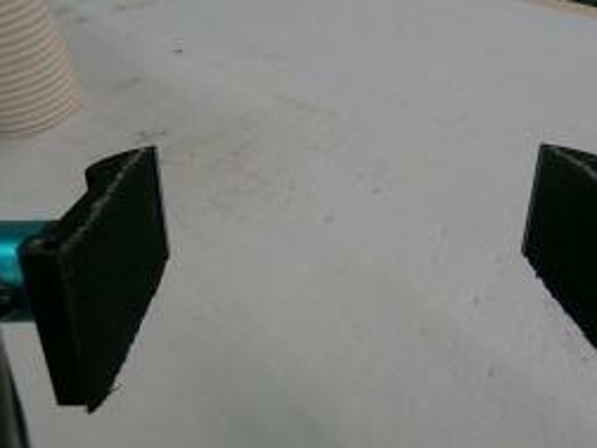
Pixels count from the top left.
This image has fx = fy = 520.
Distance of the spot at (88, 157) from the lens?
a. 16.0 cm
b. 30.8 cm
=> b.
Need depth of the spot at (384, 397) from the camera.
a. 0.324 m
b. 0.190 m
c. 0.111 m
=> b.
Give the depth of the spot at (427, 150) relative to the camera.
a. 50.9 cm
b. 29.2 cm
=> b.
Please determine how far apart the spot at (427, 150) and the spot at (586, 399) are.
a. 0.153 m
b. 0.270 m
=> a.
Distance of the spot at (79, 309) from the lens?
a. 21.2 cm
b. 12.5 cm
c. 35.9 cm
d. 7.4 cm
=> d.
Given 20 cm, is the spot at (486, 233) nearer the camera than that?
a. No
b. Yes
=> a.
